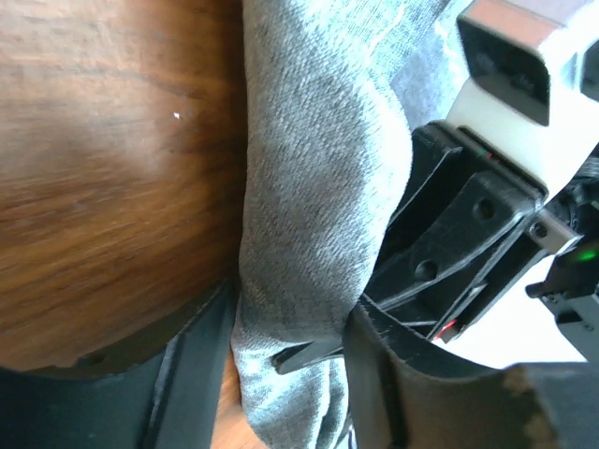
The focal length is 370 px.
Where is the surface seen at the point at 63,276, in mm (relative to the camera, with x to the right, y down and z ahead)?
(-63, 13, 94)

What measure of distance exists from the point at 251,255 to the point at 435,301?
0.311 ft

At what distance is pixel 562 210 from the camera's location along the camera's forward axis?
186 millimetres

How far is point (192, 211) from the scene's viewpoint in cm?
12.0

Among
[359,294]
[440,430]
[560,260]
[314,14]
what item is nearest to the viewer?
[440,430]

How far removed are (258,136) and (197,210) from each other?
0.110 feet

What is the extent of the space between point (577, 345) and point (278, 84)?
0.742 feet

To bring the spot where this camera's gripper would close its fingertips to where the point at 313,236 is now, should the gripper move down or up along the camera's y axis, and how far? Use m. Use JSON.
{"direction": "up", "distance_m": 0.022}

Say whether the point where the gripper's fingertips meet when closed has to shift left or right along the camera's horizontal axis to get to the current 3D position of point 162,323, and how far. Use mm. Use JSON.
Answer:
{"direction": "left", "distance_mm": 29}

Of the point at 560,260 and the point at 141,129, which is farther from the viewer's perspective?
the point at 560,260

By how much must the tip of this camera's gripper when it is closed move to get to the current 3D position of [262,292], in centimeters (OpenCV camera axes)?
(-0.7, -0.1, -1.9)

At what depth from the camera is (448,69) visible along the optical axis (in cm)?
19.7

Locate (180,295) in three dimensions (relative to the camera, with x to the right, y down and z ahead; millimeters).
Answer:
(-46, 25, 133)

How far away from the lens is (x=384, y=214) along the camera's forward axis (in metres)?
0.11

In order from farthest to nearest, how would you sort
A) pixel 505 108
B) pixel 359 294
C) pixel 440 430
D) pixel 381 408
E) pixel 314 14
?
pixel 505 108 > pixel 359 294 > pixel 314 14 > pixel 381 408 > pixel 440 430

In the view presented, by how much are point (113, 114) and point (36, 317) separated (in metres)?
0.06

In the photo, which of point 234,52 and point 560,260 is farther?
point 560,260

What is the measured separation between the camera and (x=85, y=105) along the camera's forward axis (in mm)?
81

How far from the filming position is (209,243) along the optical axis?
133mm

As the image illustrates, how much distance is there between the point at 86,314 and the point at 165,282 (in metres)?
0.03

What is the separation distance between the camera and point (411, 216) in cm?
16.6

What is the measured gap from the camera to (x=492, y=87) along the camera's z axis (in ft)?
0.47

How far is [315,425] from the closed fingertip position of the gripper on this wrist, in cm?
9.5

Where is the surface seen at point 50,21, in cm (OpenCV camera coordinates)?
(-4.9, -4.0, 7.0)

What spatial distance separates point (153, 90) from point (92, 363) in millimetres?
65

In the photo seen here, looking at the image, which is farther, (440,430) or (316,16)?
(316,16)

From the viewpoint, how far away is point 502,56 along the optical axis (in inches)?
4.78
